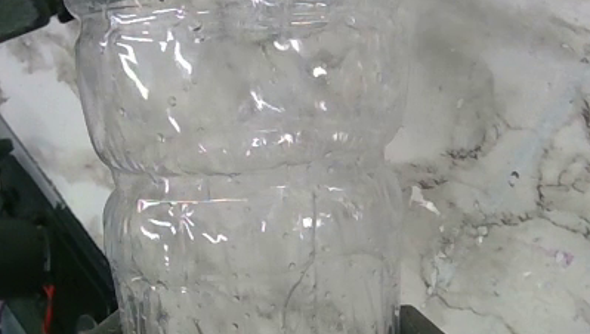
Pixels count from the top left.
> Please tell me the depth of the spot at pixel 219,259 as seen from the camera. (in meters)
about 0.114 meters
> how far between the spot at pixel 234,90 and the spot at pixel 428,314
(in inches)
about 7.9 inches
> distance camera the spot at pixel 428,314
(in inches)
about 11.0 inches
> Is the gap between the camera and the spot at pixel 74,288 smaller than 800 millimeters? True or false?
true
